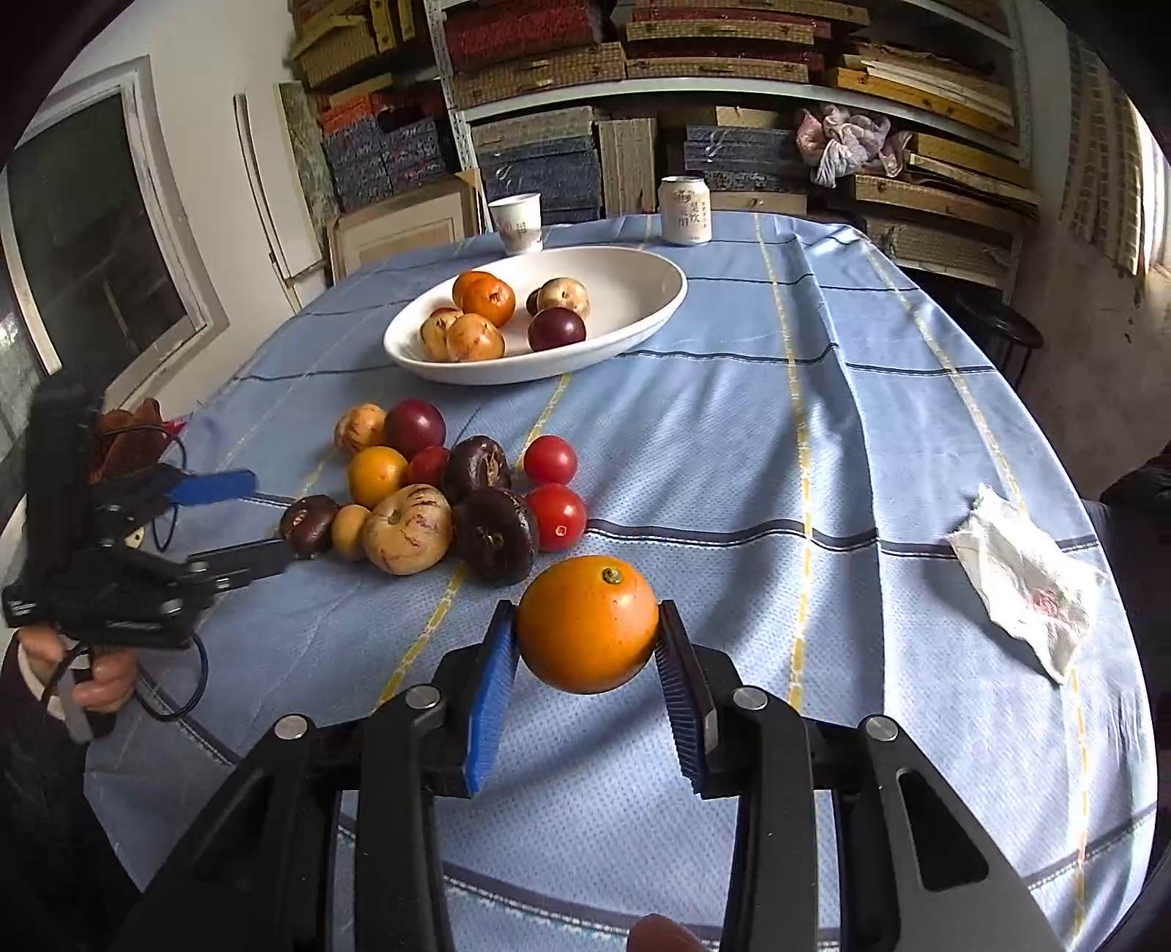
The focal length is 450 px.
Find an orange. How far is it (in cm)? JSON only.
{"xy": [587, 616], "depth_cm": 10.2}
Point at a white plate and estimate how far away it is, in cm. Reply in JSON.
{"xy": [636, 288], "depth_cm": 37.6}
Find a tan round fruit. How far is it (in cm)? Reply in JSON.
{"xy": [351, 517], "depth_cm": 20.7}
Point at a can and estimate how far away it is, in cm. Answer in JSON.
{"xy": [685, 200], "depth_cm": 44.9}
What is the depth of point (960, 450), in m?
0.20
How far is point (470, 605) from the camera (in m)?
0.19
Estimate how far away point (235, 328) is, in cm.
106.0
